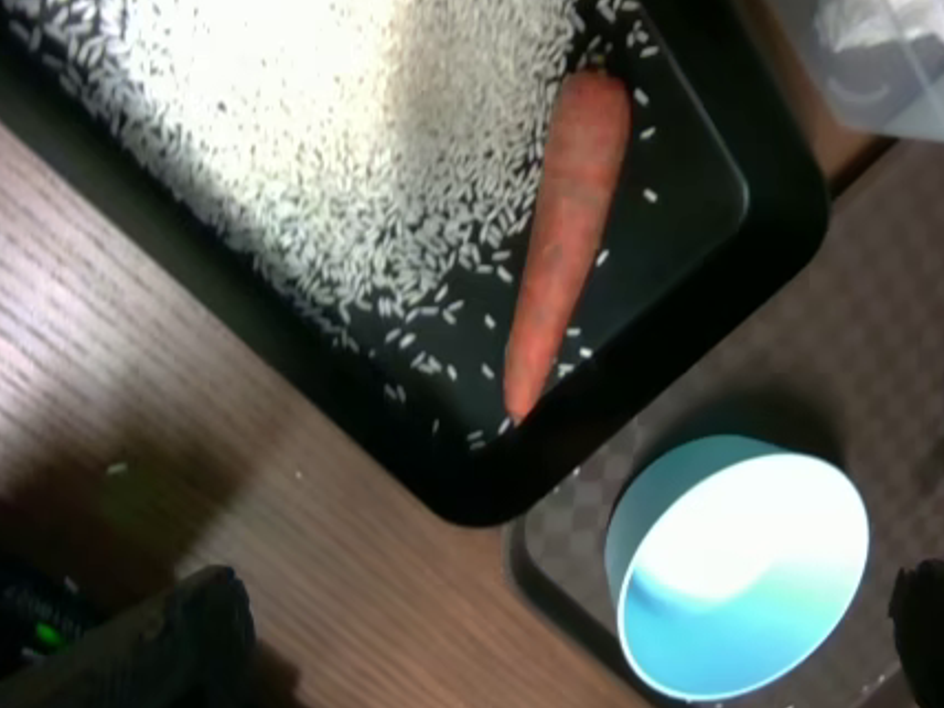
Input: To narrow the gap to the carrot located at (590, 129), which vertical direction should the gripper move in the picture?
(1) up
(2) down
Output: 1
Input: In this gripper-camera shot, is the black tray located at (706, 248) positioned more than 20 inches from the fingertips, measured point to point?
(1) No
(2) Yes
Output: 1
